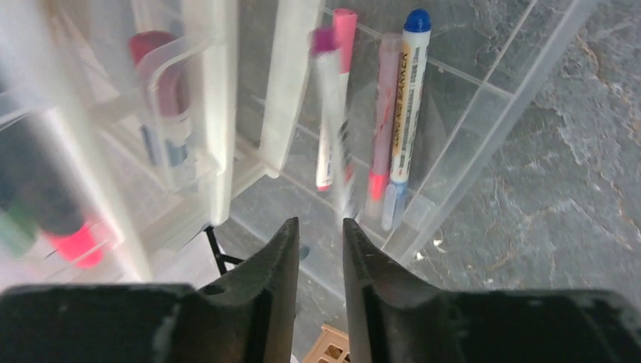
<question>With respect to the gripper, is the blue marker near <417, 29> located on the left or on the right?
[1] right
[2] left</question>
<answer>[1] right</answer>
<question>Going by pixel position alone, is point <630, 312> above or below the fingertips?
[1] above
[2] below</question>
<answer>[2] below</answer>
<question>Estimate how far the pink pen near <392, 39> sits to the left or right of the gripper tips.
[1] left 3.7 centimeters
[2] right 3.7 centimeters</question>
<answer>[2] right 3.7 centimeters</answer>
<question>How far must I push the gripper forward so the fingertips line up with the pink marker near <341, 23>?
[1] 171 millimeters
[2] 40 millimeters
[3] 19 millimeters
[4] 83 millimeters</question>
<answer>[4] 83 millimeters</answer>
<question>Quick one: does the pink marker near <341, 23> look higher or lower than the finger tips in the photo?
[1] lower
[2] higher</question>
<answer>[2] higher</answer>
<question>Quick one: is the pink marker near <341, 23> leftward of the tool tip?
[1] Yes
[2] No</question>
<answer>[2] No</answer>
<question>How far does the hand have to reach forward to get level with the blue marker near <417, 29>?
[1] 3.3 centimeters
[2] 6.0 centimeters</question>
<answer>[2] 6.0 centimeters</answer>
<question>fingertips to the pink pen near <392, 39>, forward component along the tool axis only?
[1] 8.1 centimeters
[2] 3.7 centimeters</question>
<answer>[1] 8.1 centimeters</answer>
